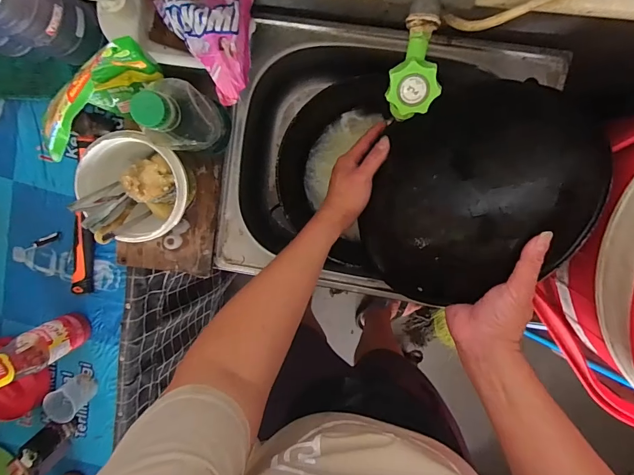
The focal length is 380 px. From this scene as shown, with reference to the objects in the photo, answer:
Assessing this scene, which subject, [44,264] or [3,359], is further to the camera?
[44,264]

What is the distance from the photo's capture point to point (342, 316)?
1423mm

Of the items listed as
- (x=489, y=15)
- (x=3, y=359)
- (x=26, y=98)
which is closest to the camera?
(x=489, y=15)

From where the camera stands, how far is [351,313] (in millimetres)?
1429

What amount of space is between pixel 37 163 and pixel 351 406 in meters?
0.633

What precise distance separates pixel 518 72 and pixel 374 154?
259 millimetres

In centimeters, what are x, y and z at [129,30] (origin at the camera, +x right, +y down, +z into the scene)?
(-24.2, -26.6, 47.6)

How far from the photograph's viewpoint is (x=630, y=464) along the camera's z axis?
143.3 cm

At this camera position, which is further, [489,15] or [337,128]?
[337,128]

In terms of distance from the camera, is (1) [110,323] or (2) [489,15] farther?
(1) [110,323]

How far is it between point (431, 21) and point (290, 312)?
1.078 ft

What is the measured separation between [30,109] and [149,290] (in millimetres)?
348

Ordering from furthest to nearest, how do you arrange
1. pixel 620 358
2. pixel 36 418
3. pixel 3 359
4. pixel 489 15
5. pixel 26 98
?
1. pixel 36 418
2. pixel 26 98
3. pixel 3 359
4. pixel 620 358
5. pixel 489 15

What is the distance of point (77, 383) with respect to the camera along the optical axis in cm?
65.3

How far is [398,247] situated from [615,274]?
217 mm

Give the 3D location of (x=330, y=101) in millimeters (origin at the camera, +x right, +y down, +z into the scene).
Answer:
(25, -264, 737)

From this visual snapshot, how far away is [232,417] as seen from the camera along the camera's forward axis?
1.010ft

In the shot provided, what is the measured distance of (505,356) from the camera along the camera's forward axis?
39.3 centimetres

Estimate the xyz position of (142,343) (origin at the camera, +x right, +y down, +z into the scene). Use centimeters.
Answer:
(-31.8, 19.3, 67.5)

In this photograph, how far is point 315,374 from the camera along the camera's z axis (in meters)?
1.026

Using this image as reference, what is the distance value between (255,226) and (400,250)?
268 millimetres

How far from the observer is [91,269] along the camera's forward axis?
61.4 centimetres

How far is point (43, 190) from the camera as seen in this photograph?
1.996ft
